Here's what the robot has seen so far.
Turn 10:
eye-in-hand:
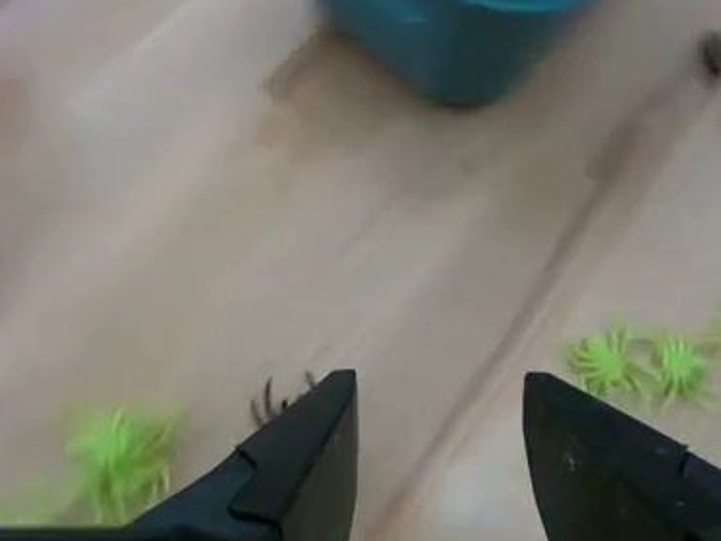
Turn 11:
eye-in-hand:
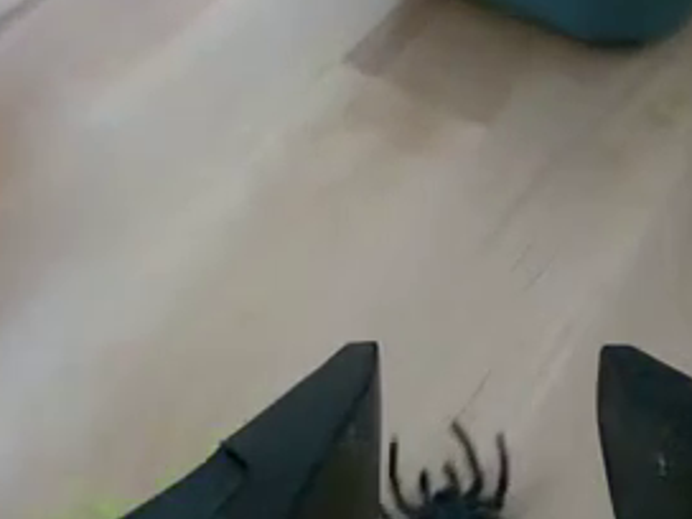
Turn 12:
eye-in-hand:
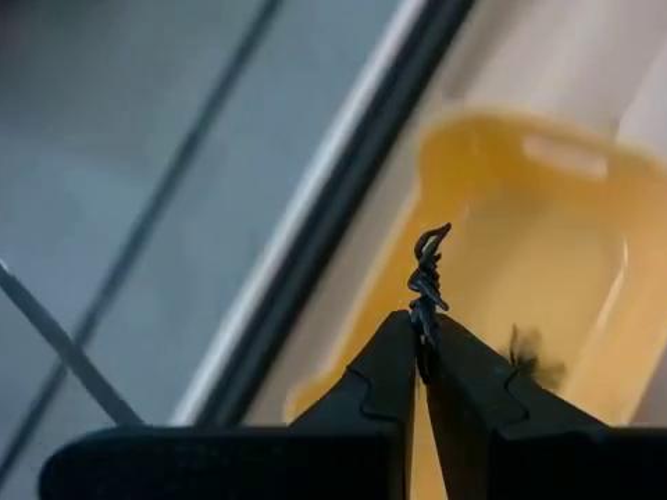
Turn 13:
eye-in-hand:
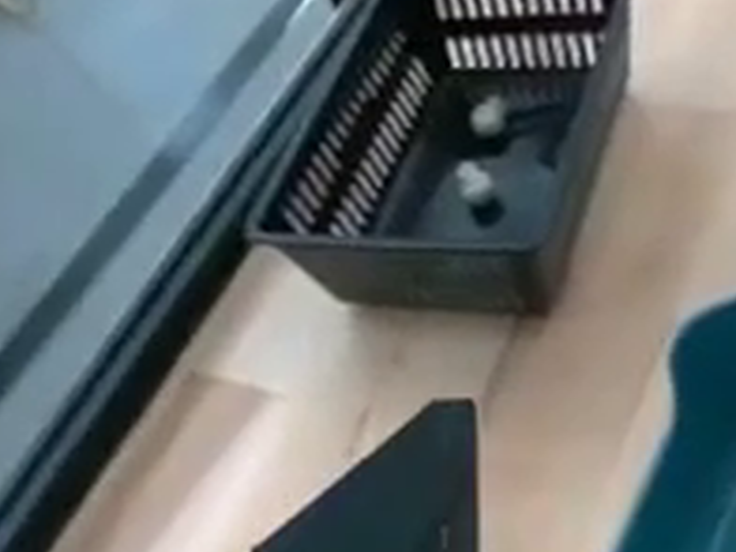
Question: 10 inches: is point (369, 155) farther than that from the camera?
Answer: yes

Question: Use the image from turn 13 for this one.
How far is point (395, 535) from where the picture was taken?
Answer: 3.1 inches.

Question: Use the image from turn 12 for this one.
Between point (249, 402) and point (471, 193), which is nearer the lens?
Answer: Should be point (471, 193).

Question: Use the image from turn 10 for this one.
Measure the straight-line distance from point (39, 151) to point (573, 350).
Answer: It comes to 7.2 inches.

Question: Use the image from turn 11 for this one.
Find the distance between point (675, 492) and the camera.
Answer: 3.1 inches or so.

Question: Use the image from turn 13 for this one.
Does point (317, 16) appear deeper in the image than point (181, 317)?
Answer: yes

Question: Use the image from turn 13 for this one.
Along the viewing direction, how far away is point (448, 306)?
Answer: Approximately 17.3 inches.

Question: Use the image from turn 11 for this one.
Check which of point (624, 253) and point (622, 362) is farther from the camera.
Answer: Point (624, 253) is farther.

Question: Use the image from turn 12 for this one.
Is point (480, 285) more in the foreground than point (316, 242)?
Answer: yes

